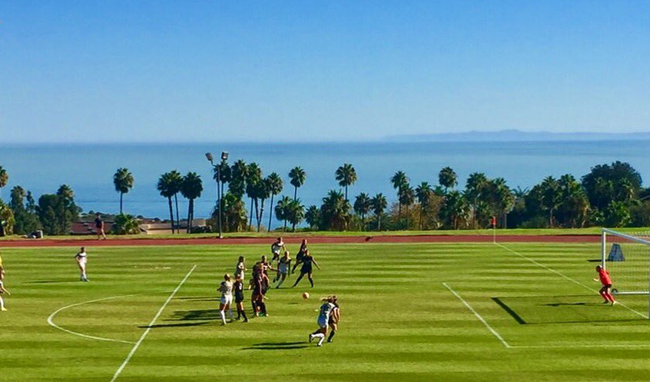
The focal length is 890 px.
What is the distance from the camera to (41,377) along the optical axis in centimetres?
2360

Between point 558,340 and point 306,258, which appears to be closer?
point 558,340

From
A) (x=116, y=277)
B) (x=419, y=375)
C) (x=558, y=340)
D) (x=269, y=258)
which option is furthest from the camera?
(x=269, y=258)

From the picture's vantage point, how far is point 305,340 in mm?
28440

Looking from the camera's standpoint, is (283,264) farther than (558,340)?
Yes

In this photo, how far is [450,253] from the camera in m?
53.4

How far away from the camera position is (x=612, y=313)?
33124 mm

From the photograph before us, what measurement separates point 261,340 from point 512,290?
14459mm

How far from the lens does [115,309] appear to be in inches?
1335

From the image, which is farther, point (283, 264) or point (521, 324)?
point (283, 264)

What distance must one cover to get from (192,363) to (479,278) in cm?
2034

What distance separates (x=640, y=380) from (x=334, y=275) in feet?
69.9

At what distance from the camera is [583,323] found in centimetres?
3117

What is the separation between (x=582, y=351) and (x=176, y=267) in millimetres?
25530

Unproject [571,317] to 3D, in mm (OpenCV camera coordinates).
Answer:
(8858, 4566, 32290)

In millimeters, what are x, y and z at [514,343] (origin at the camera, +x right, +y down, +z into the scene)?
(5923, 4763, 28010)

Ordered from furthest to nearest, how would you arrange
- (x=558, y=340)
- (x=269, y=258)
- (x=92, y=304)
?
(x=269, y=258)
(x=92, y=304)
(x=558, y=340)

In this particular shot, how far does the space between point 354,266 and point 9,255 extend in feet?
69.4

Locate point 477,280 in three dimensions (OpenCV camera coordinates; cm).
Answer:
(712, 417, 4178)

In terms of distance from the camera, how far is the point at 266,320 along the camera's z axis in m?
31.7

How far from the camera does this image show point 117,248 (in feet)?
190

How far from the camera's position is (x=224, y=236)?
6515 cm

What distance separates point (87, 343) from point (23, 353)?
7.05ft
